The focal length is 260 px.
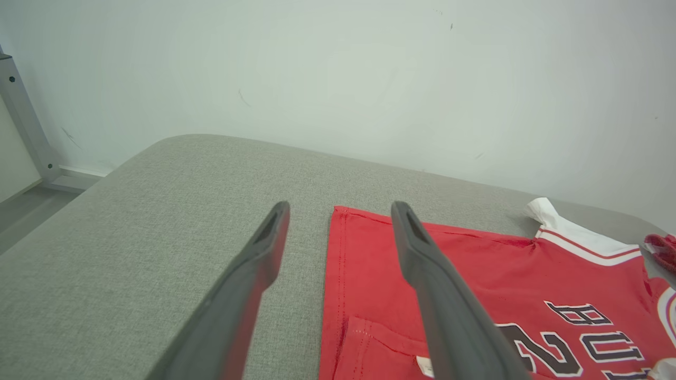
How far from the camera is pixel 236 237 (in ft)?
0.808

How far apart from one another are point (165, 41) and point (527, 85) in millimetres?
748

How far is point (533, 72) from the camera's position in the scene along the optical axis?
51.1cm

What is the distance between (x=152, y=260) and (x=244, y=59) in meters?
0.436

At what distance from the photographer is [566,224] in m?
0.317

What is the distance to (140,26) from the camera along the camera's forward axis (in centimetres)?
48.5

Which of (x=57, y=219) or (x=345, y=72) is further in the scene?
(x=345, y=72)

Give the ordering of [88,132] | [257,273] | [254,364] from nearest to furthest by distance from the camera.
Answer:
[257,273]
[254,364]
[88,132]

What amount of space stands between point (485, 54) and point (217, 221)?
562 millimetres

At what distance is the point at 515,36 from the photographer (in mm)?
477

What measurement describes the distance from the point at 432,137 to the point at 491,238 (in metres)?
0.341

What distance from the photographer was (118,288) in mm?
192

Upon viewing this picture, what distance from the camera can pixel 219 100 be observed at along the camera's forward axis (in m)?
0.558

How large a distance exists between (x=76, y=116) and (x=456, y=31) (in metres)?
0.861

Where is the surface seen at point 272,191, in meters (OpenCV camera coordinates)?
(-0.076, 0.011, 0.312)

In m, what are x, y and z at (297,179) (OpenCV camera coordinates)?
(-0.051, -0.003, 0.344)

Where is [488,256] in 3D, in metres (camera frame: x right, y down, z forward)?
(0.167, 0.081, 0.275)

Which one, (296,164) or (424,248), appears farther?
(296,164)

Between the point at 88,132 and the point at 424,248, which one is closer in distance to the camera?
the point at 424,248

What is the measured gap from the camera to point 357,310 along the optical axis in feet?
0.667

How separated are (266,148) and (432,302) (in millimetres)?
392

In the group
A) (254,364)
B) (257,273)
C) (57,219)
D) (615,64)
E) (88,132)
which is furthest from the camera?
(88,132)

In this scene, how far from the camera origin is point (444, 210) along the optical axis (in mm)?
344
